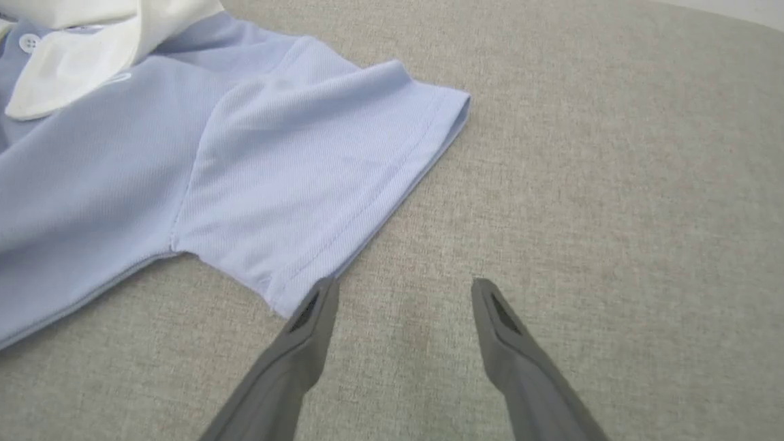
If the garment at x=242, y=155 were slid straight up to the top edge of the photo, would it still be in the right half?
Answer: no
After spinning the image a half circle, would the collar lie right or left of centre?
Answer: right
